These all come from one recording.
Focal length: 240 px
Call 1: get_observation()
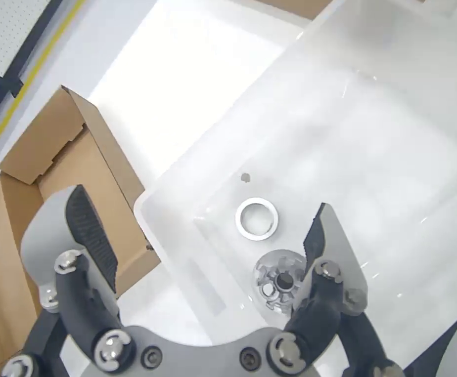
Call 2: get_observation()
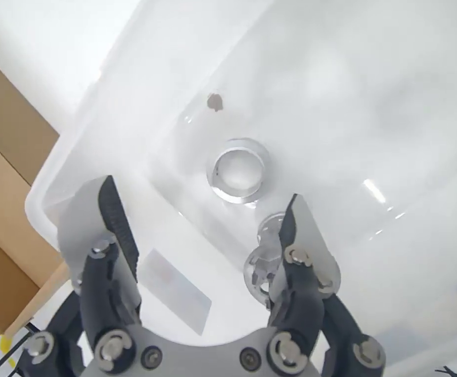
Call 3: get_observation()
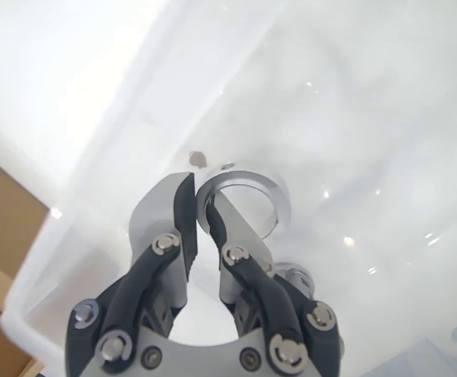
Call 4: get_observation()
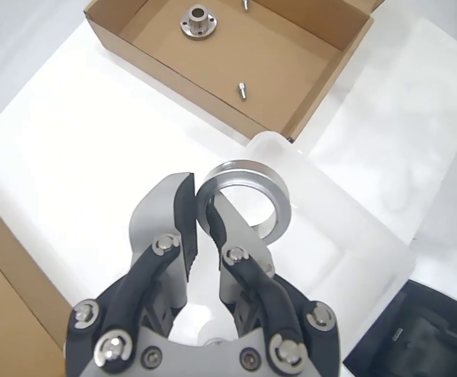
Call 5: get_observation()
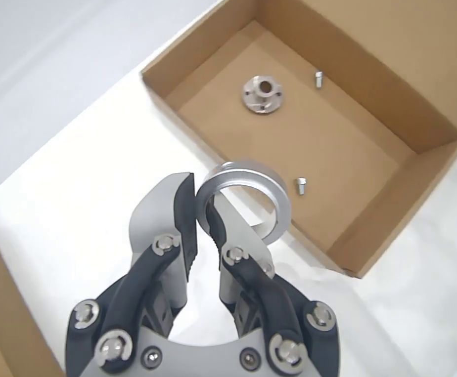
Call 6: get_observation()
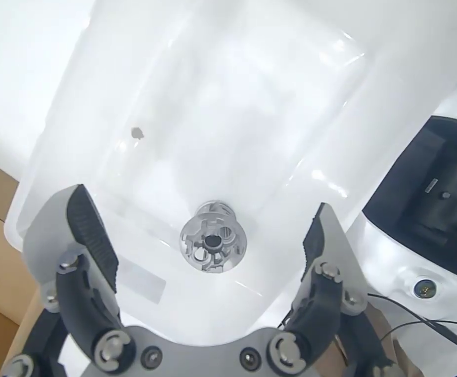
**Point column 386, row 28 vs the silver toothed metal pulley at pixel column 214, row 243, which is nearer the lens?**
For point column 386, row 28 versus the silver toothed metal pulley at pixel column 214, row 243, closer to the camera is the silver toothed metal pulley at pixel column 214, row 243.

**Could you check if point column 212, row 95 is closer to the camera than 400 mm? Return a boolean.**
True

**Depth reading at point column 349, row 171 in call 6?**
The distance from the camera to point column 349, row 171 in call 6 is 242 mm.

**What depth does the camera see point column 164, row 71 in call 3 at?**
The range from the camera to point column 164, row 71 in call 3 is 132 mm.

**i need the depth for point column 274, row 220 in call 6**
The scene depth at point column 274, row 220 in call 6 is 250 mm.

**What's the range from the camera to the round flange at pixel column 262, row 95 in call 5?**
The round flange at pixel column 262, row 95 in call 5 sits 299 mm from the camera.

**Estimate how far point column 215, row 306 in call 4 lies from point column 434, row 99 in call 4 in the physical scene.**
The 3D distance between point column 434, row 99 in call 4 and point column 215, row 306 in call 4 comes to 440 mm.

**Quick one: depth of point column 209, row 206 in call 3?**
The estimated depth of point column 209, row 206 in call 3 from the camera is 122 mm.

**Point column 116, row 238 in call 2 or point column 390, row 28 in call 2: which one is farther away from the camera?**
Measured from the camera, the farther of point column 116, row 238 in call 2 and point column 390, row 28 in call 2 is point column 390, row 28 in call 2.

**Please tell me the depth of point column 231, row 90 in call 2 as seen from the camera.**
Point column 231, row 90 in call 2 lies at roughly 164 mm from the camera.

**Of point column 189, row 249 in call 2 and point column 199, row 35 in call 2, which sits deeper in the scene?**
Between point column 199, row 35 in call 2 and point column 189, row 249 in call 2, the one that lies farther from the camera is point column 189, row 249 in call 2.

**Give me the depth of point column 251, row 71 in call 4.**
Looking through the camera, point column 251, row 71 in call 4 is about 346 mm away.

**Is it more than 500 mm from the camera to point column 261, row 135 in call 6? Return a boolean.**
False

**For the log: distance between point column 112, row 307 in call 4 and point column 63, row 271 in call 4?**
Point column 112, row 307 in call 4 and point column 63, row 271 in call 4 sit about 282 mm from each other.

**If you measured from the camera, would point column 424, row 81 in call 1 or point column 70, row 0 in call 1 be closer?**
The nearer to the camera, of point column 424, row 81 in call 1 and point column 70, row 0 in call 1, is point column 424, row 81 in call 1.

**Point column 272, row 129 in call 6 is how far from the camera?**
From the lens, point column 272, row 129 in call 6 is about 228 mm away.

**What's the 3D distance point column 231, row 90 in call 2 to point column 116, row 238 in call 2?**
In the real scene, point column 231, row 90 in call 2 and point column 116, row 238 in call 2 are separated by 124 mm, point to point.

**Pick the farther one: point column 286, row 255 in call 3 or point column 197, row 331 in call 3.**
Checking point column 286, row 255 in call 3 against point column 197, row 331 in call 3, the farther from the camera turns out to be point column 197, row 331 in call 3.

